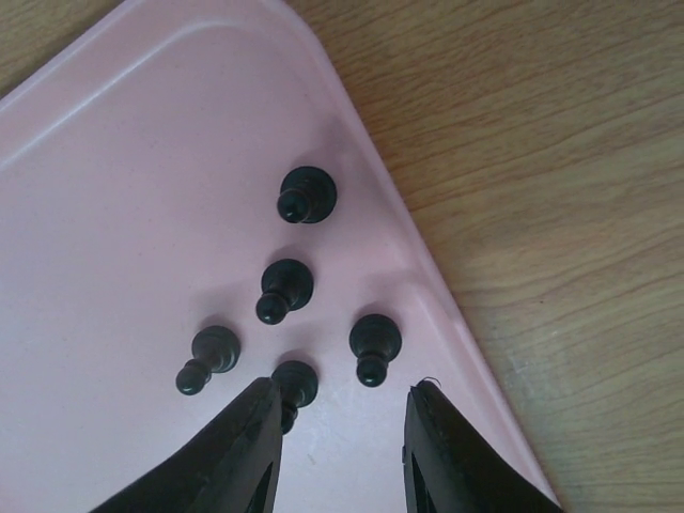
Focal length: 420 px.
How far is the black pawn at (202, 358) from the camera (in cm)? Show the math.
Physical size: about 2.2 cm
Edges: (176, 378), (235, 335)
Size in the image = sqrt((235 - 176)^2 + (378 - 335)^2) = 73 px
Distance = focal length * physical size / size in the image = 420 * 2.2 / 73 = 12.7 cm
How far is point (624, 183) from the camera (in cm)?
11.0
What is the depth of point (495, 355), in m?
0.129
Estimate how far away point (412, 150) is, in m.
0.115
